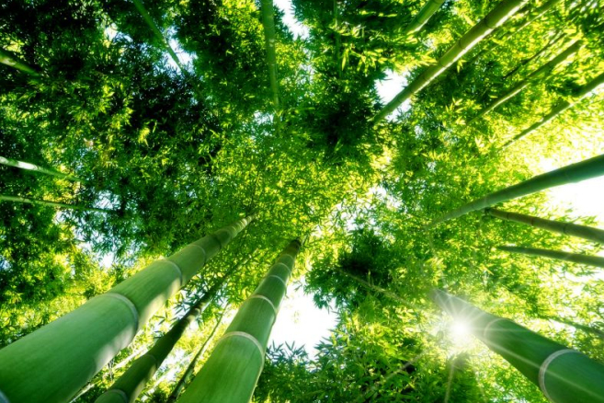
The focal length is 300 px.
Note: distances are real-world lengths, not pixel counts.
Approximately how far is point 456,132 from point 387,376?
9.29 ft

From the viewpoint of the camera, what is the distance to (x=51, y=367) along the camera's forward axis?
3.25 ft

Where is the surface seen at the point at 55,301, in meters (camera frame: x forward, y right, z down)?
(5.70, -4.79, 1.93)

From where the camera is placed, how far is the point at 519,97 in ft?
12.8

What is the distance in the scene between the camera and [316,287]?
4.95 metres

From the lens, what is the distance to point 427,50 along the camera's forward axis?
12.3 ft

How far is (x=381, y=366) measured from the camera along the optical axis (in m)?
2.97

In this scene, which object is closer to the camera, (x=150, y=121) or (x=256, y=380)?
(x=256, y=380)

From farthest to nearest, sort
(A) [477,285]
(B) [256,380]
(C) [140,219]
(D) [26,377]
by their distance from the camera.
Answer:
(C) [140,219] > (A) [477,285] > (B) [256,380] > (D) [26,377]

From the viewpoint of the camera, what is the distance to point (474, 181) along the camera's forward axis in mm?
3659

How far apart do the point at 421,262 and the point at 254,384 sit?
8.97 ft

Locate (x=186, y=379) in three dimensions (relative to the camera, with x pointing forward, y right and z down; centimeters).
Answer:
(349, -133, 202)

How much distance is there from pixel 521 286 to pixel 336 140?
3.02m

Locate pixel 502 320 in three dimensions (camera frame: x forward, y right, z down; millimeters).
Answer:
(2077, 1271, 754)

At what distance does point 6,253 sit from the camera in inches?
189

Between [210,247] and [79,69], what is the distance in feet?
9.13

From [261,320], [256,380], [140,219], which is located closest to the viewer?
[256,380]

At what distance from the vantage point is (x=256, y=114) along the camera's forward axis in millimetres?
4563

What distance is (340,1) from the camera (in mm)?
3318

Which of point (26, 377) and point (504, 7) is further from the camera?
point (504, 7)

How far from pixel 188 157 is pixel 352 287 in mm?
3114

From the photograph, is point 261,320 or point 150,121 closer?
point 261,320

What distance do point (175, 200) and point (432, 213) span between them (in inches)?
139
